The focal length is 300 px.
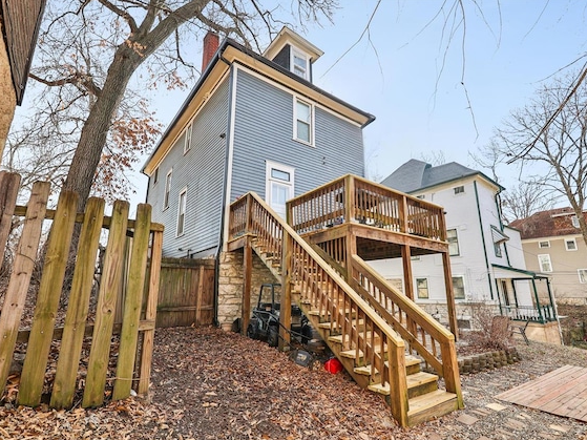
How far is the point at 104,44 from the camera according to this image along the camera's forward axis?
724cm

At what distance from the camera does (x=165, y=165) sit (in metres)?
14.2

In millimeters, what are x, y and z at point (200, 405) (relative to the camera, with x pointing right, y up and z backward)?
(-943, -1892, -3050)

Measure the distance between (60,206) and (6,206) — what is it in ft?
1.06

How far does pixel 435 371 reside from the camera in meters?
4.48

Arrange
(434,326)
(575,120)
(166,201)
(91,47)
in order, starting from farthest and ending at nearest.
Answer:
(166,201)
(91,47)
(434,326)
(575,120)

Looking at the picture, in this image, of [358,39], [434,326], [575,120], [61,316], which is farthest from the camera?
[61,316]

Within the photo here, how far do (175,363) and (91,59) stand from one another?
7.99m

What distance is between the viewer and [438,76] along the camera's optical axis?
2.09 meters

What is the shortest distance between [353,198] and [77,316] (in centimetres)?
484

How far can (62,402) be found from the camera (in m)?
2.41

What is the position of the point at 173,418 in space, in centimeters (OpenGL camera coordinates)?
(-107, -178, -270)

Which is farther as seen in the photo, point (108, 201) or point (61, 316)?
point (108, 201)

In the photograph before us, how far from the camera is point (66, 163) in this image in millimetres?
10626

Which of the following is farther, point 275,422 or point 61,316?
point 61,316

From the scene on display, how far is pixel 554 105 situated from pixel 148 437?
548cm

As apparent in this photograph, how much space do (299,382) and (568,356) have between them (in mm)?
8096

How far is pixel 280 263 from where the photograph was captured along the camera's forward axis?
5983mm

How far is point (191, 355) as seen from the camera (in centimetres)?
471

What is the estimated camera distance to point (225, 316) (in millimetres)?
7637

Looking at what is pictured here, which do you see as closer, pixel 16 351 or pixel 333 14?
pixel 16 351

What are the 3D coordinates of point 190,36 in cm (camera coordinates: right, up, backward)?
(-273, 490, -808)

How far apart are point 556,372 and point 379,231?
4.37 metres
